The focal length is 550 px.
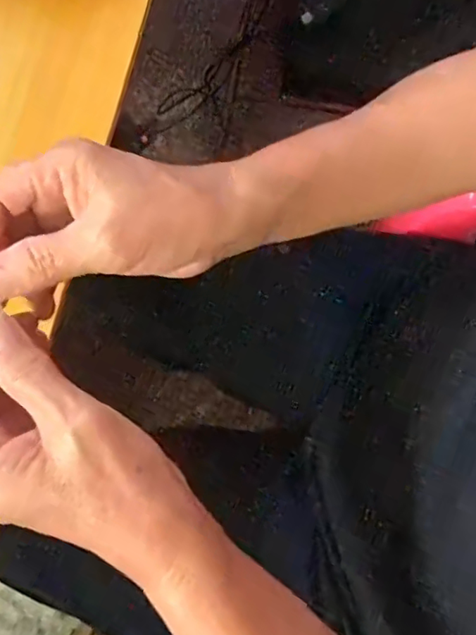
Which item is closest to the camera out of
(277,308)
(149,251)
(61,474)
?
(61,474)

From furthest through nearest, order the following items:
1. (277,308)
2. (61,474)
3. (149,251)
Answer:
(277,308)
(149,251)
(61,474)

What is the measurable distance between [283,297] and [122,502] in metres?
0.151

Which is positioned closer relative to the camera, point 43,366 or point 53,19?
point 43,366

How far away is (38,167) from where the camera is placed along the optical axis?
0.778 ft

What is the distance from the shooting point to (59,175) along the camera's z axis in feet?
0.779

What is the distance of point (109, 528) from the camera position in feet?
0.758

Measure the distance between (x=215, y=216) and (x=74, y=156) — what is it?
0.228 feet

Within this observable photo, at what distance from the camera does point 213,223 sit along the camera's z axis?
249 mm

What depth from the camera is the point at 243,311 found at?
333 mm

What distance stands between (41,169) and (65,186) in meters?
0.013

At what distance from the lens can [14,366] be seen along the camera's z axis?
0.233 metres

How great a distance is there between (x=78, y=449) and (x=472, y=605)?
0.574 feet

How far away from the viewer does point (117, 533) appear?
0.232 m

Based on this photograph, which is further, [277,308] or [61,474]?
[277,308]

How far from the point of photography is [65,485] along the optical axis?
22.1 cm

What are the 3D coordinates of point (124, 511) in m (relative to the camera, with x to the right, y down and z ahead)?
(-0.046, 0.077, 0.228)

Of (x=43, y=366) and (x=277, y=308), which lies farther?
(x=277, y=308)

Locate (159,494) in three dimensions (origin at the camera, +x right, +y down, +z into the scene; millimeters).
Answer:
(-33, 73, 238)

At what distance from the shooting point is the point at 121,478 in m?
0.227

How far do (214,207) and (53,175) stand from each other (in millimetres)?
74

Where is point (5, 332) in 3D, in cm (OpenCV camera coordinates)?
(-10.3, 0.6, 23.7)

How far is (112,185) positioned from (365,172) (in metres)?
0.147
